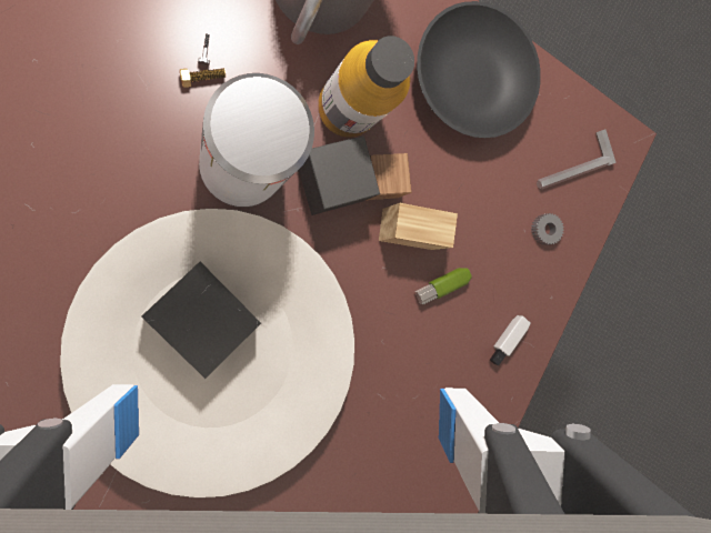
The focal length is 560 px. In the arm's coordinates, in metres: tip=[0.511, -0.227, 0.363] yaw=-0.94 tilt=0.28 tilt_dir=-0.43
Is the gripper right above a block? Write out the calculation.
Block: at (201, 320)
Where the gripper would land: (224, 325)
Error right in the image ≈ -0.017 m
Error up in the image ≈ 0.004 m
Image right, in the arm's axes = (cos(yaw), sin(yaw)) = (cos(-0.94), sin(-0.94)) = (0.590, -0.808)
Image up, in the arm's axes = (-sin(yaw), cos(yaw)) = (0.808, 0.590)
Move = error right * image right + error up * image up = -0.017 * (0.590, -0.808) + 0.004 * (0.808, 0.590) = (-0.007, 0.016) m
Target = tip + move = (0.511, -0.227) + (-0.007, 0.016) = (0.504, -0.211) m
Distance to move = sqrt((-0.007)^2 + 0.016^2) = 0.017 m
Lined up (within 0.02 m)? 0.017 < 0.02, so yes
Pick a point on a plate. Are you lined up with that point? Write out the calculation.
Plate: at (250, 389)
Where the gripper would land: (224, 325)
Error right in the image ≈ 0.023 m
Error up in the image ≈ -0.053 m
Image right, in the arm's axes = (cos(yaw), sin(yaw)) = (cos(-0.94), sin(-0.94)) = (0.590, -0.808)
Image up, in the arm's axes = (-sin(yaw), cos(yaw)) = (0.808, 0.590)
Move = error right * image right + error up * image up = 0.023 * (0.590, -0.808) + (-0.053) * (0.808, 0.590) = (-0.029, -0.050) m
Target = tip + move = (0.511, -0.227) + (-0.029, -0.050) = (0.482, -0.277) m
Distance to move = sqrt((-0.029)^2 + (-0.050)^2) = 0.058 m
Lined up (within 0.02 m)? 0.058 >= 0.02, so no
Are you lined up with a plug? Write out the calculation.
Plug: at (443, 285)
Where the gripper would land: (224, 325)
Error right in the image ≈ 0.184 m
Error up in the image ≈ 0.029 m
Image right, in the arm's axes = (cos(yaw), sin(yaw)) = (cos(-0.94), sin(-0.94)) = (0.590, -0.808)
Image up, in the arm's axes = (-sin(yaw), cos(yaw)) = (0.808, 0.590)
Move = error right * image right + error up * image up = 0.184 * (0.590, -0.808) + 0.029 * (0.808, 0.590) = (0.132, -0.132) m
Target = tip + move = (0.511, -0.227) + (0.132, -0.132) = (0.643, -0.359) m
Distance to move = sqrt(0.132^2 + (-0.132)^2) = 0.187 m
Lined up (within 0.02 m)? 0.187 >= 0.02, so no
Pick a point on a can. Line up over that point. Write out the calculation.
Can: at (253, 138)
Where the gripper would land: (224, 325)
Error right in the image ≈ 0.009 m
Error up in the image ≈ 0.116 m
Image right, in the arm's axes = (cos(yaw), sin(yaw)) = (cos(-0.94), sin(-0.94)) = (0.590, -0.808)
Image up, in the arm's axes = (-sin(yaw), cos(yaw)) = (0.808, 0.590)
Move = error right * image right + error up * image up = 0.009 * (0.590, -0.808) + 0.116 * (0.808, 0.590) = (0.099, 0.061) m
Target = tip + move = (0.511, -0.227) + (0.099, 0.061) = (0.610, -0.166) m
Distance to move = sqrt(0.099^2 + 0.061^2) = 0.116 m
Lined up before moving (within 0.02 m)? 0.116 >= 0.02, so no
